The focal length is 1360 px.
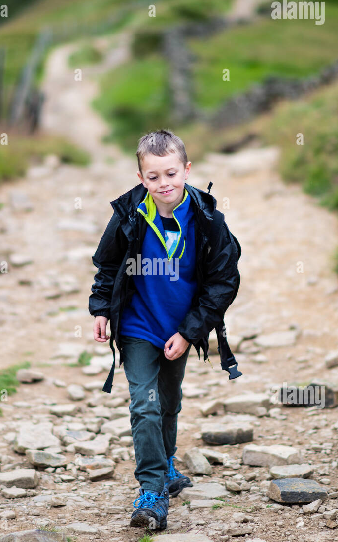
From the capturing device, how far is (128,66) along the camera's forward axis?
198ft

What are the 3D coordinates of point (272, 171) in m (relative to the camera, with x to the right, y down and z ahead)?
(1.85, -1.78, 24.41)

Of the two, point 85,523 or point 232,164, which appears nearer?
point 85,523

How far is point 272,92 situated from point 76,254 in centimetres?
1995

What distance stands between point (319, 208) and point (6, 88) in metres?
32.1

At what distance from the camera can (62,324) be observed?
14.3 metres

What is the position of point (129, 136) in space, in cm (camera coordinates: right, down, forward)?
(-109, -369, 3748)

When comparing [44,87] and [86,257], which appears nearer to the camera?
[86,257]

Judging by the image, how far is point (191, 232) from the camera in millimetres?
6919

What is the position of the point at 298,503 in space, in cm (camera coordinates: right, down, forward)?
(69, 124, 727)

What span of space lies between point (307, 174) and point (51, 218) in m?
4.12

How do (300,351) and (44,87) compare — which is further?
(44,87)

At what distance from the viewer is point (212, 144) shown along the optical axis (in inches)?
1239

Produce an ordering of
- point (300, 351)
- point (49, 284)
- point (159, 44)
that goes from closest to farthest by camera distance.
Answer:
point (300, 351), point (49, 284), point (159, 44)

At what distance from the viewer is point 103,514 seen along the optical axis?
7314 mm

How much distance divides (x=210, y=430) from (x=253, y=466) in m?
0.96

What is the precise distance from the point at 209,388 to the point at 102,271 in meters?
4.65

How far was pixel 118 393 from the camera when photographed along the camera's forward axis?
1125 cm

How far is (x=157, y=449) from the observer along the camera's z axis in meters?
6.74

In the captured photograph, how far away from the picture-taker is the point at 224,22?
3091 inches

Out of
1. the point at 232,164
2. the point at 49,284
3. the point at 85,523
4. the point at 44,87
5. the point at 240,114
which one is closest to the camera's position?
the point at 85,523

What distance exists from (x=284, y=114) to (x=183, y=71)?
2404 centimetres

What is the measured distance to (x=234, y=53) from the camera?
61.3 metres
